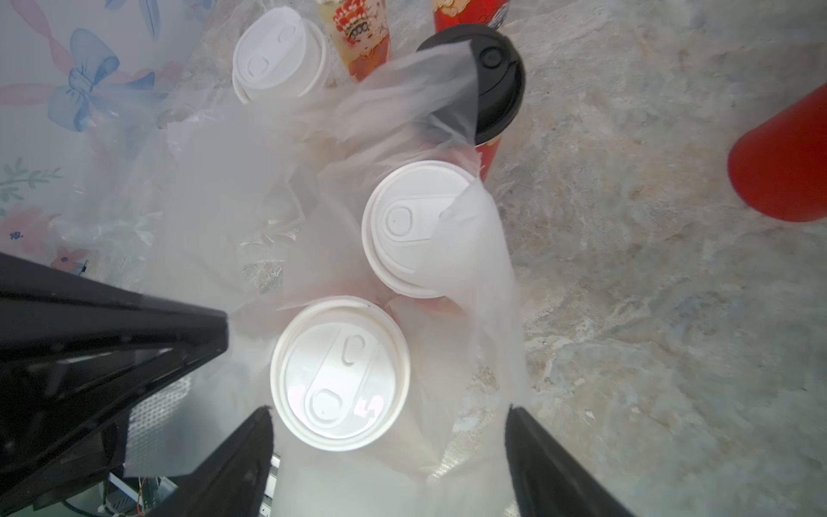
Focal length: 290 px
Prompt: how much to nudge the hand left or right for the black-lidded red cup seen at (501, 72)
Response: right by 7.3 cm

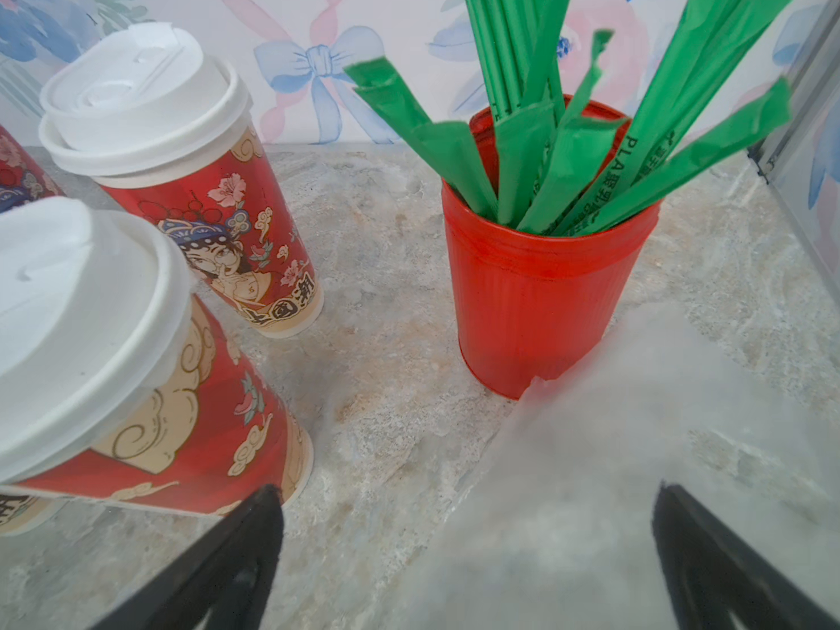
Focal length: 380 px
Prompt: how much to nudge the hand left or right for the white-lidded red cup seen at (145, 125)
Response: left by 14.5 cm

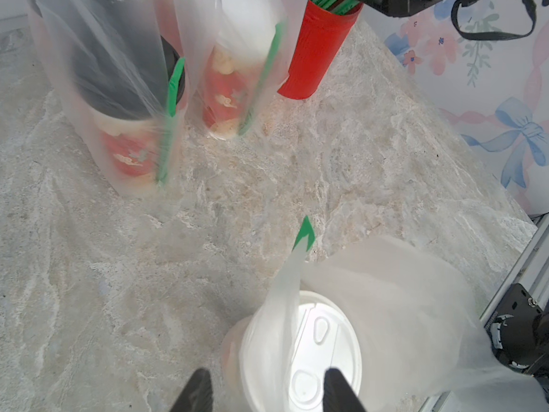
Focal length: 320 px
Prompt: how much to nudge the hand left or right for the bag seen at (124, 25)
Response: left by 8.8 cm

